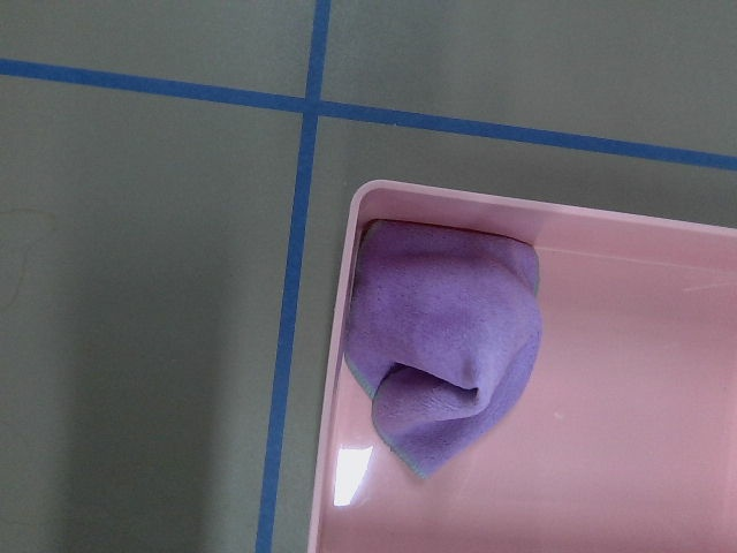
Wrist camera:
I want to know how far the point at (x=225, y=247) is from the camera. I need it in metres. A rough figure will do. 0.35 m
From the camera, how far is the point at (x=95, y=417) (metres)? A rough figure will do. 0.34 m
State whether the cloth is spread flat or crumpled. The cloth is crumpled.
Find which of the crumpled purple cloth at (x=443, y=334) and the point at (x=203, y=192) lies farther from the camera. the point at (x=203, y=192)
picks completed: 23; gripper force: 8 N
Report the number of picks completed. 23 picks
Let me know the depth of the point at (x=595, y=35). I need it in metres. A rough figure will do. 0.38 m
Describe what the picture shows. Seen from above, a crumpled purple cloth sits in a pink container on a grey surface marked with crossing blue lines.
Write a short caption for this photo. A purple cloth lies in the corner of a pink bin.
